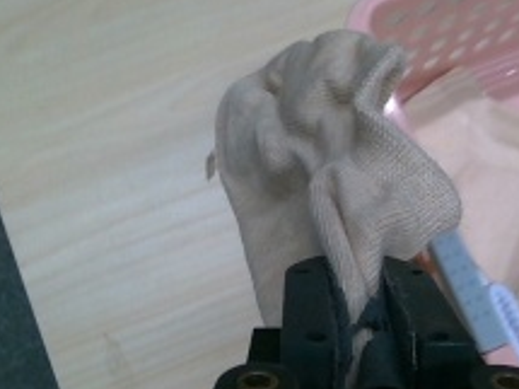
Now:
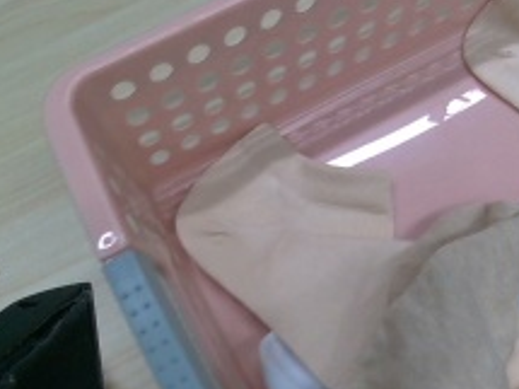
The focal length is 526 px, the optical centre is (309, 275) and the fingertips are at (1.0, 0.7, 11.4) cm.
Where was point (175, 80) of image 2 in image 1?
[429, 17]
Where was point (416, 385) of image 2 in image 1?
out of view
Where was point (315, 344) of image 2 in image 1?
[493, 258]
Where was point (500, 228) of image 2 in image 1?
out of view
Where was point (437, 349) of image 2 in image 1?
out of view
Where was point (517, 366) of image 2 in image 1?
out of view
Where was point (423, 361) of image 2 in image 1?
out of view
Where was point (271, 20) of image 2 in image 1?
out of view
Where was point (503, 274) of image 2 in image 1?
out of view
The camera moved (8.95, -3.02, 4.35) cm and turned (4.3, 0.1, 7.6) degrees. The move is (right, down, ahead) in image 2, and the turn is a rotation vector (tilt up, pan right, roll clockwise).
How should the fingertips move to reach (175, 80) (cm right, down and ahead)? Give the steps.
Same point in image 1: (429, 17)
Lens distortion: small
With the camera's turn undone = (429, 17) rotated by (-4.3, -0.1, -7.6) degrees = (393, 51)
Parallax in x = 393 - 175 = 218 px
Pixels from centre = 393 - 309 = 84 px
Depth = (focal length * move right - pixels from centre * move ahead) / parallax = (526 * 8.95 - 84 * 4.35) / 218 = (4707.7 - 365.4) / 218 = 4342.3 / 218 = 19.9 cm
Right of the camera = (x - centre x) * depth / focal length = (175 - 309) * 19.9 / 526 = -5.1 cm
Down from the camera = (y - centre y) * depth / focal length = (80 - 275) * 19.9 / 526 = -7.4 cm
From the fingertips = (right, down, depth) - fingertips = (-5.1, -7.4, 19.9) - (1.0, 0.7, 11.4) = (-6.1, -8.1, 8.5) cm
Between the fingers? no
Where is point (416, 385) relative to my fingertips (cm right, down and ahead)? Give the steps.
Same point in image 1: out of view, so can't triangulate
Estimated depth: about 18.2 cm
Right of the camera = (x - centre x) * depth / focal length = (416 - 309) * 18.2 / 526 = 3.7 cm
Down from the camera = (y - centre y) * depth / focal length = (385 - 275) * 18.2 / 526 = 3.8 cm
From the fingertips = (right, down, depth) - fingertips = (3.7, 3.8, 18.2) - (1.0, 0.7, 11.4) = (2.7, 3.1, 6.8) cm
Between the fingers? no
